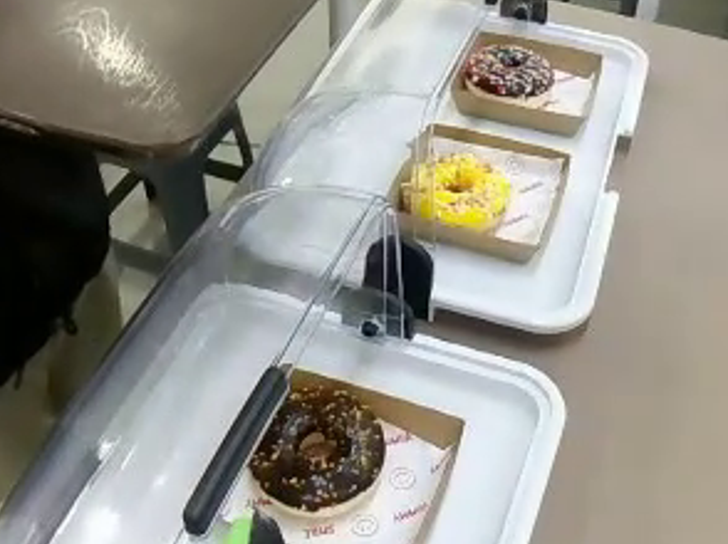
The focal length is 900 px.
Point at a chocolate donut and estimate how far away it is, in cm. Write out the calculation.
Pixel: (315, 466)
Endpoints: (289, 509), (356, 399)
Apparent size = √((356 - 289)² + (509 - 399)²) = 129 px
True size ≈ 8.8 cm
Depth = focal length · true size / apparent size = 900 · 8.8 / 129 = 61.4 cm
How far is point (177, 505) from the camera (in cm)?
57.8
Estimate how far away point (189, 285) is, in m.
0.690
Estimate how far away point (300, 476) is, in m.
0.574
